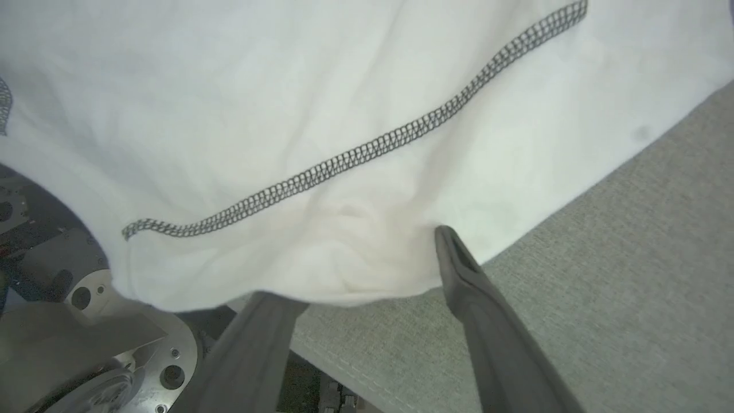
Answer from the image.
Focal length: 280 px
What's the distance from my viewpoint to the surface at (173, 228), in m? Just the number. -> 0.125
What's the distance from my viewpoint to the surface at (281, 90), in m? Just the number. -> 0.111
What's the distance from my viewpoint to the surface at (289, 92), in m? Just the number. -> 0.110
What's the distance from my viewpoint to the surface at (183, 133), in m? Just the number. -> 0.116
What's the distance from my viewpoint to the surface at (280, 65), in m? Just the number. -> 0.110
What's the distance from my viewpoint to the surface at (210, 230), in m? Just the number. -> 0.122
